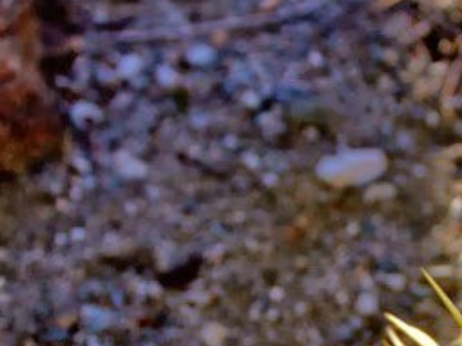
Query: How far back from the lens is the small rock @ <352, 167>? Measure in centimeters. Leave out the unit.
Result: 101.5
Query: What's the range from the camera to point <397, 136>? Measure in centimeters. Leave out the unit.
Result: 104.3
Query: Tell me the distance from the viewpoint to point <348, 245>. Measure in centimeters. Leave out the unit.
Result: 100.0
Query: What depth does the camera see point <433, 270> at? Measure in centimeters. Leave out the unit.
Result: 99.0
